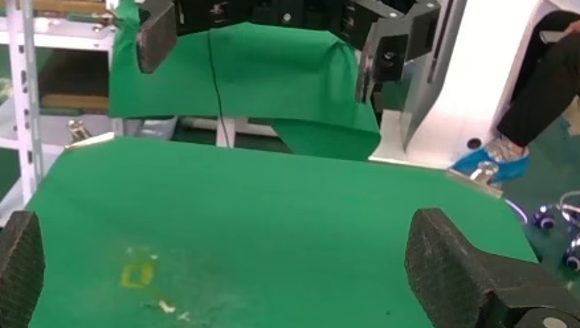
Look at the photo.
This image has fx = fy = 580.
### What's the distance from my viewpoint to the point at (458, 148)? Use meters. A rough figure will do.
I'd estimate 2.03 meters.

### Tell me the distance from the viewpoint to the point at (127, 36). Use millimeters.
Looks like 1315 millimeters.

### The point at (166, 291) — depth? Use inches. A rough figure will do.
The camera is 22 inches from the point at (166, 291).

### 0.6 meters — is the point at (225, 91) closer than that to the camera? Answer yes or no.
No

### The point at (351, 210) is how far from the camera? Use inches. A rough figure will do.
It's about 29 inches away.

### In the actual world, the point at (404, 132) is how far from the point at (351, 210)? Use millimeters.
My estimate is 1487 millimeters.

